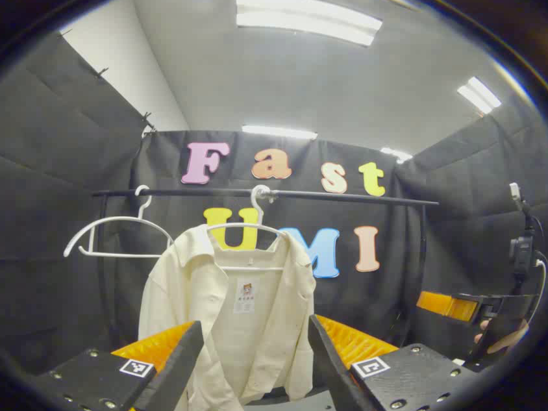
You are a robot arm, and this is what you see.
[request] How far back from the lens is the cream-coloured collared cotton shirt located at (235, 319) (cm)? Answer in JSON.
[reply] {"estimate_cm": 38.8}
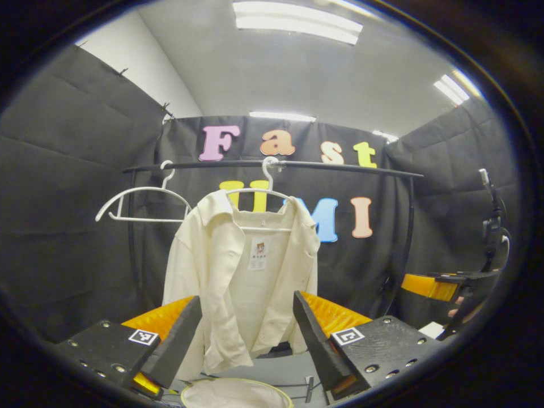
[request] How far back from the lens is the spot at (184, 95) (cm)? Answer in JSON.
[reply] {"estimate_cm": 218.5}
